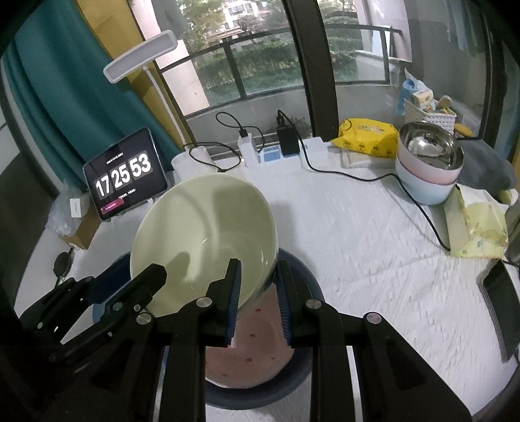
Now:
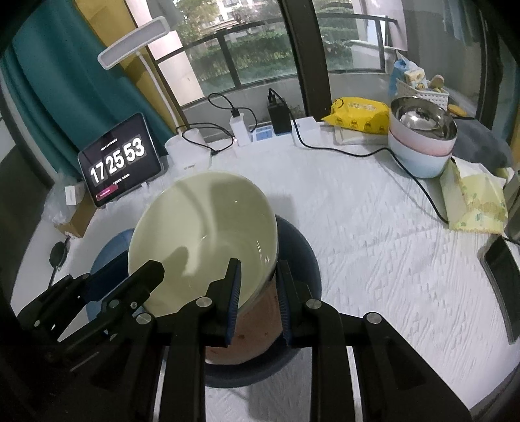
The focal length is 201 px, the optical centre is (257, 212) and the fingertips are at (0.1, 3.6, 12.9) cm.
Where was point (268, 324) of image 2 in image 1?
[275, 348]
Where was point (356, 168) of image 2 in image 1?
[363, 193]
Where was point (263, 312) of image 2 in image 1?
[269, 336]
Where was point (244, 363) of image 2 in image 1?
[251, 388]
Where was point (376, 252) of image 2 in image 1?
[379, 281]
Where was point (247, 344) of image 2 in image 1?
[254, 369]
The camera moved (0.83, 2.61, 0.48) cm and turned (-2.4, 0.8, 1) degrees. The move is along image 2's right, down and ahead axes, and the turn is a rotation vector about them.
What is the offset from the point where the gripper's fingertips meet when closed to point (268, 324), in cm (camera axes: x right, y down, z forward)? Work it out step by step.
Match in image 1: (275, 348)
Lens distortion: too large to triangulate
Depth by eye ≈ 18.4 cm
Right of the camera ≈ 1.2 cm
Down from the camera ≈ 11.6 cm
Offset = (right, down, depth) − fingertips = (1.2, 11.6, 18.4) − (0.1, 3.6, 12.9) = (1.1, 8.0, 5.5) cm
Between the fingers? no
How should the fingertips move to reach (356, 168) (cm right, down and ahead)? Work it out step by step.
Match in image 1: (363, 193)
Lens distortion: too large to triangulate
Depth by eye ≈ 30.4 cm
Right of the camera ≈ 16.9 cm
Down from the camera ≈ -7.4 cm
Offset = (right, down, depth) − fingertips = (16.9, -7.4, 30.4) − (0.1, 3.6, 12.9) = (16.8, -11.0, 17.5) cm
Between the fingers? no
